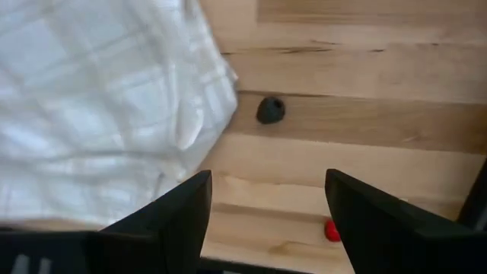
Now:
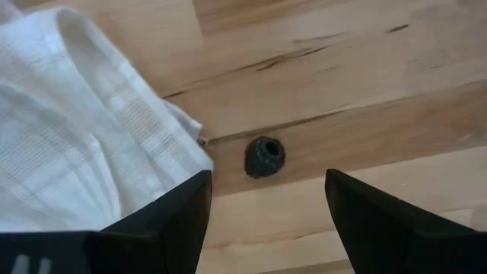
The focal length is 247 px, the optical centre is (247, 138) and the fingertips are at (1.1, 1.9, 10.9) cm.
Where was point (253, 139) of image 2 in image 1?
[267, 97]
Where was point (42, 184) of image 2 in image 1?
[128, 86]
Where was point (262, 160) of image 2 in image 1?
[269, 110]
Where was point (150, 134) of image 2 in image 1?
[206, 71]
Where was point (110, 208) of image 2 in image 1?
[169, 107]
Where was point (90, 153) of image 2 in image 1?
[167, 71]
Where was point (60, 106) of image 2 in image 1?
[161, 37]
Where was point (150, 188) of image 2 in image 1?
[195, 104]
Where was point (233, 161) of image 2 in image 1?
[250, 110]
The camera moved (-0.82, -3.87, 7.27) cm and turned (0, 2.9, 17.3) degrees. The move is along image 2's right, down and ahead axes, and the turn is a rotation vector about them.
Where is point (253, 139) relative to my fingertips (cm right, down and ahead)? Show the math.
In image 1: (267, 97)
Lens distortion: small
Without the rotation = (267, 97) rotated by (0, -2.9, -17.3) degrees = (242, 95)
Shift in y = 95 - 139 = -44 px
Pixels from centre = 95 - 138 = -43 px
Depth = (focal length * move down - pixels from centre * move ahead) / shift = (247 * (-3.87) - (-43) * 7.27) / (-44) = (-955.89 - (-312.61)) / (-44) = -643.28 / (-44) = 14.6 cm
Right of the camera = (x - centre x) * depth / focal length = (253 - 247) * 14.6 / 247 = 0.4 cm
Down from the camera = (y - centre y) * depth / focal length = (139 - 138) * 14.6 / 247 = 0.1 cm
From the fingertips = (right, down, depth) - fingertips = (0.4, 0.1, 14.6) - (1.1, 1.9, 10.9) = (-0.7, -1.8, 3.7) cm
If I closed now, would that point be between the fingertips? no
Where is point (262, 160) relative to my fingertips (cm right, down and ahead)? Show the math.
In image 1: (269, 110)
Lens distortion: small
Without the rotation = (269, 110) rotated by (0, -2.9, -17.3) degrees = (247, 107)
Shift in y = 107 - 160 = -53 px
Pixels from centre = 107 - 138 = -31 px
Depth = (focal length * move down - pixels from centre * move ahead) / shift = (247 * (-3.87) - (-31) * 7.27) / (-53) = (-955.89 - (-225.37)) / (-53) = -730.52 / (-53) = 13.8 cm
Right of the camera = (x - centre x) * depth / focal length = (262 - 247) * 13.8 / 247 = 0.8 cm
Down from the camera = (y - centre y) * depth / focal length = (160 - 138) * 13.8 / 247 = 1.2 cm
From the fingertips = (right, down, depth) - fingertips = (0.8, 1.2, 13.8) - (1.1, 1.9, 10.9) = (-0.3, -0.7, 2.9) cm
If I closed now, would that point be between the fingertips? no
